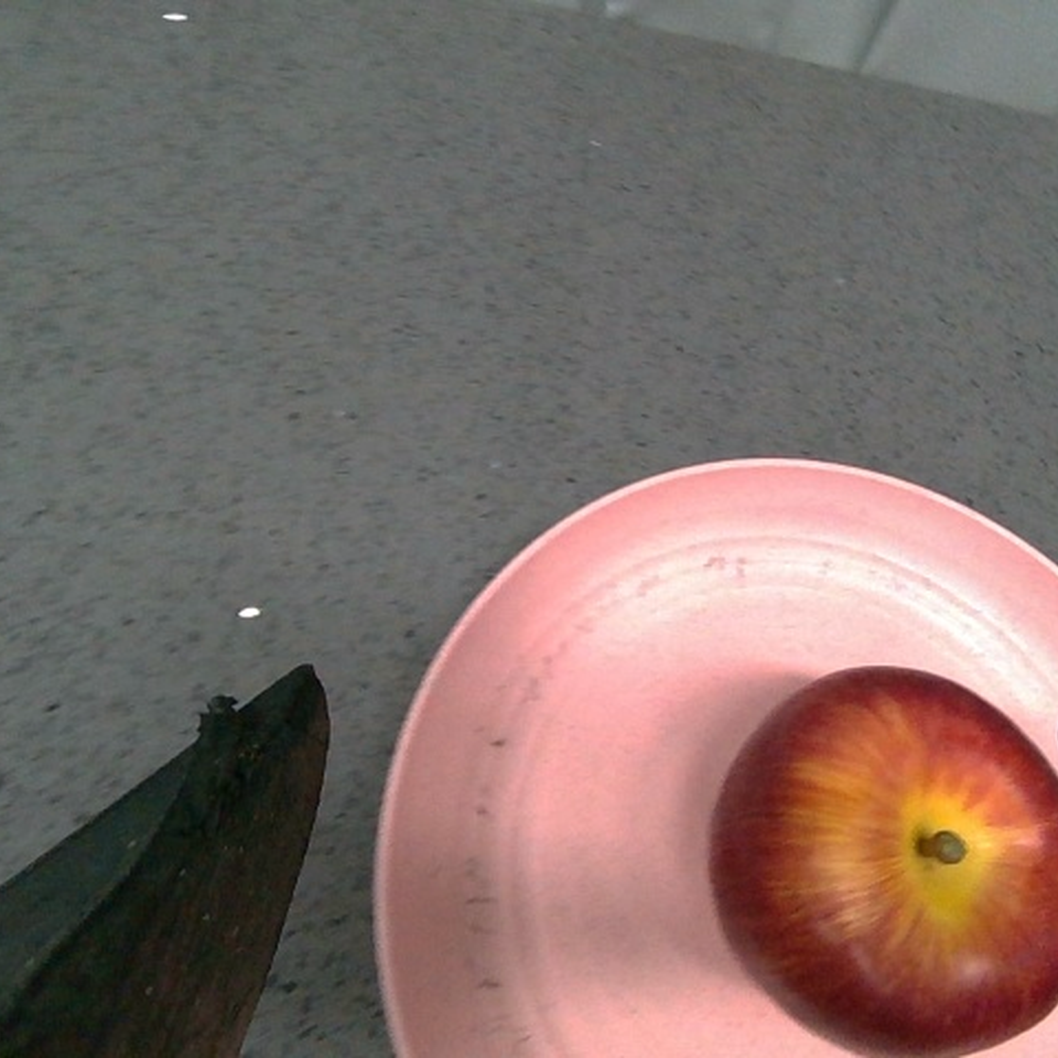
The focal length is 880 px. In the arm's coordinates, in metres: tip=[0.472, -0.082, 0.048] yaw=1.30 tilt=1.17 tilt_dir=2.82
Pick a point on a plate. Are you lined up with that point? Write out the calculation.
Plate: pixel (589, 704)
Where the gripper would land if lowered straight down: (573, 955)
Offset right in the image ≈ 0.002 m
Offset up in the image ≈ 0.062 m
Image right, in the arm's axes = (cos(yaw), sin(yaw)) = (cos(1.30), sin(1.30)) = (0.267, 0.964)
Image up, in the arm's axes = (-sin(yaw), cos(yaw)) = (-0.964, 0.267)
Move = offset right × image right + offset up × image up = 0.002 × (0.267, 0.964) + 0.062 × (-0.964, 0.267) = (-0.059, 0.018) m
Goal = tip + move = (0.472, -0.082) + (-0.059, 0.018) = (0.413, -0.064) m
Length of the move = √((-0.059)² + 0.018²) = 0.062 m
Lined up (within 0.02 m)? 0.062 ≥ 0.02, so no
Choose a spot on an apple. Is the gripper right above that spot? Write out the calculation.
Apple: pixel (902, 869)
Where the gripper would land if lowered straight down: (573, 955)
Offset right in the image ≈ 0.057 m
Offset up in the image ≈ 0.004 m
Image right, in the arm's axes = (cos(yaw), sin(yaw)) = (cos(1.30), sin(1.30)) = (0.267, 0.964)
Image up, in the arm's axes = (-sin(yaw), cos(yaw)) = (-0.964, 0.267)
Move = offset right × image right + offset up × image up = 0.057 × (0.267, 0.964) + 0.004 × (-0.964, 0.267) = (0.011, 0.056) m
Goal = tip + move = (0.472, -0.082) + (0.011, 0.056) = (0.483, -0.026) m
Length of the move = √(0.011² + 0.056²) = 0.057 m
Lined up (within 0.02 m)? 0.057 ≥ 0.02, so no
